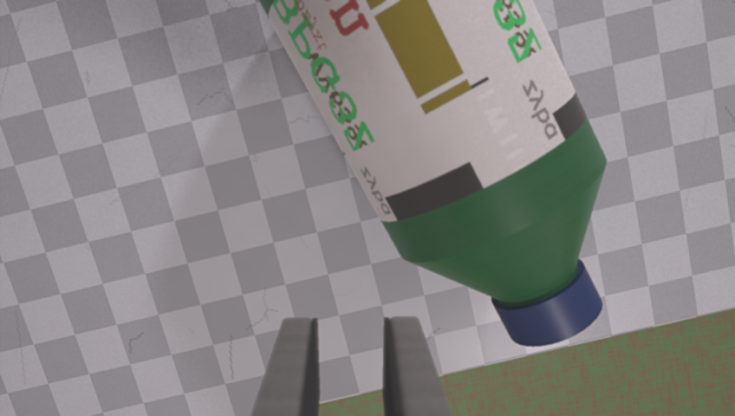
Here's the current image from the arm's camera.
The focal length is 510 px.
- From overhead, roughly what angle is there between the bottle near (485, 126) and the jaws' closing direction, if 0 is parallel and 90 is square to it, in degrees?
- 61°
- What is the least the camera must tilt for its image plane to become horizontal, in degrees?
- 9°
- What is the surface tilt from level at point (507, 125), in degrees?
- 9°
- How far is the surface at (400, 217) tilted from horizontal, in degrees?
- 55°
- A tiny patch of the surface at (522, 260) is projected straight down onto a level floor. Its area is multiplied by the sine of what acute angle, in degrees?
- 52°
